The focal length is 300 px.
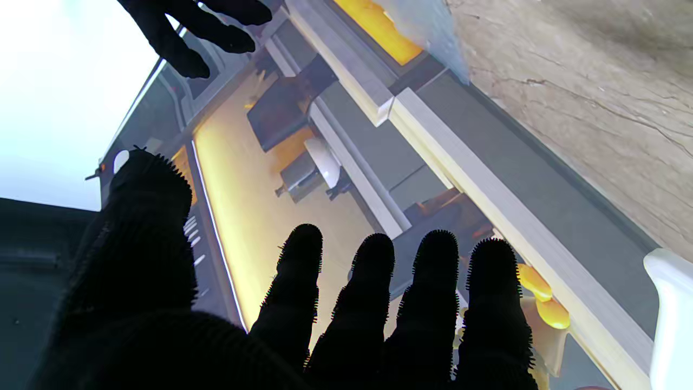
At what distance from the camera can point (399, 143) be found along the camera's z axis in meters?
0.57

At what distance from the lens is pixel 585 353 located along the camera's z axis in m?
0.37

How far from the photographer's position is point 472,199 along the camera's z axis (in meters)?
0.48

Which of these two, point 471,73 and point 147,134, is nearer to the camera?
point 471,73

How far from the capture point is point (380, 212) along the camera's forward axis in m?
0.55

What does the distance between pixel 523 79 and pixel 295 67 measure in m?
0.57

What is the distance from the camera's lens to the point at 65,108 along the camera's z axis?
116.8 centimetres

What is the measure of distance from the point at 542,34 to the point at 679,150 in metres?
0.14

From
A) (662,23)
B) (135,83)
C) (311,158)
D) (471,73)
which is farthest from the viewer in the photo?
(135,83)

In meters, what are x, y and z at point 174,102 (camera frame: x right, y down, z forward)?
(-0.570, -0.352, 1.016)

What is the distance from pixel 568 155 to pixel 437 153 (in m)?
0.19

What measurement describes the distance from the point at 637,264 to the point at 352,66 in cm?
61.2

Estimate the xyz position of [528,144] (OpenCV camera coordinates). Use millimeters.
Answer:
(301, -96, 469)

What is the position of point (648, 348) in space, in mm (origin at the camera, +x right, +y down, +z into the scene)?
(370, 172, 345)

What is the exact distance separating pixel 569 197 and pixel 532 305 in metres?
0.16

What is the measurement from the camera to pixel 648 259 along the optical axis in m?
0.16

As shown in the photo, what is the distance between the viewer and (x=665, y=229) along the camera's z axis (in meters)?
0.32

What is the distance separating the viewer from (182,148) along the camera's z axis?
0.91 m

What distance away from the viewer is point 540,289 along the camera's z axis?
1.332 feet

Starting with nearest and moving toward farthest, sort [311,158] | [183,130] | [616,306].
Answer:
[616,306] → [311,158] → [183,130]

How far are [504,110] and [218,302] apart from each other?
0.68m

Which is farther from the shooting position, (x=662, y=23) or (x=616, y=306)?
(x=616, y=306)

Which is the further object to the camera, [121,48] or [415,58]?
[121,48]
